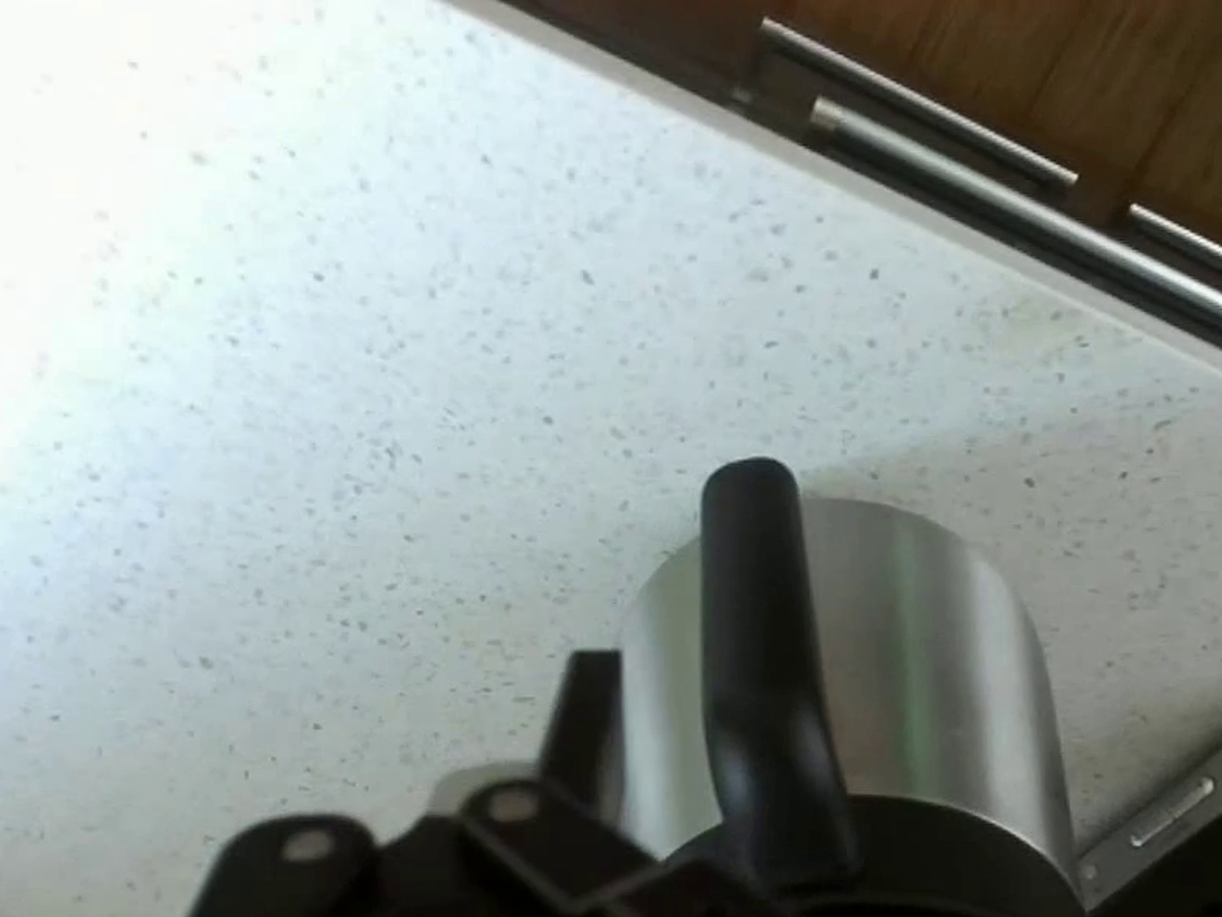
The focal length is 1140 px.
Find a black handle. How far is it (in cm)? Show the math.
Position in the image: (777, 778)
Endpoints: (704, 687), (820, 666)
Apparent size = sqrt((820 - 704)^2 + (687 - 666)^2) = 118 px
True size: about 2.7 cm
Distance = focal length * true size / apparent size = 1140 * 2.7 / 118 = 26.1 cm
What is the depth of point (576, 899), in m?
0.097
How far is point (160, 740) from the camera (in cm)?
45.5
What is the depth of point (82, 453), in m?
0.390
